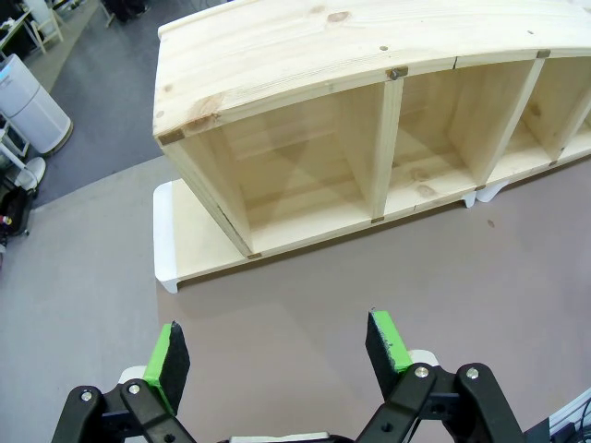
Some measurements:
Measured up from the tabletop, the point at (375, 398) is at 0in.
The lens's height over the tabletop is 19in.
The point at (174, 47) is 13in above the tabletop.
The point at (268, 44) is 13in above the tabletop.
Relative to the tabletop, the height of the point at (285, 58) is 13in.
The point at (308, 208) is 2in above the tabletop.
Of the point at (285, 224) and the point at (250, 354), the point at (285, 224) is higher.
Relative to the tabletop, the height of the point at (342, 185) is 2in.
